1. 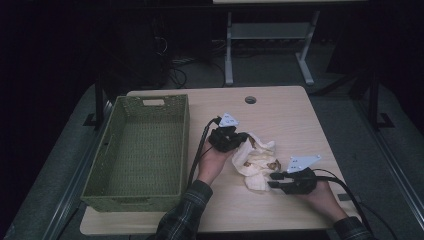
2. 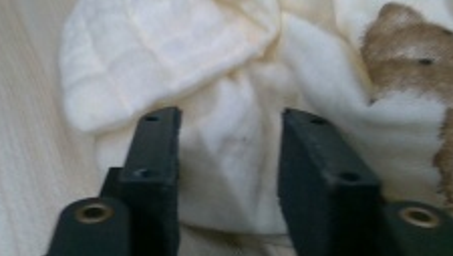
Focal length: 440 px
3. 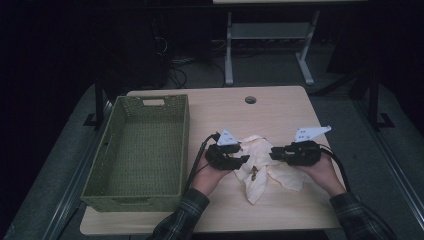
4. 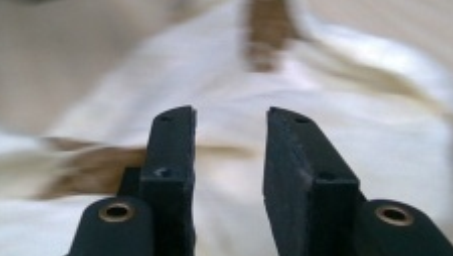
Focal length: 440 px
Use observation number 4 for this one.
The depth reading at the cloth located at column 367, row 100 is 214 mm.
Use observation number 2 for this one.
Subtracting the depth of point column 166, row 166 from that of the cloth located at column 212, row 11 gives 33 mm.
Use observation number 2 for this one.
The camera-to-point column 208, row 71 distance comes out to 96 mm.
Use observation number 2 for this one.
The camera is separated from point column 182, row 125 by 95 mm.
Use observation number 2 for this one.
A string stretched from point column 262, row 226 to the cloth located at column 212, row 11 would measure 51 mm.
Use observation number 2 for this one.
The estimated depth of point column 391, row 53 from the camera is 77 mm.
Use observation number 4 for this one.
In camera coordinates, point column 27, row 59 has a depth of 238 mm.
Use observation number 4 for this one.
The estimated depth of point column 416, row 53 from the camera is 231 mm.
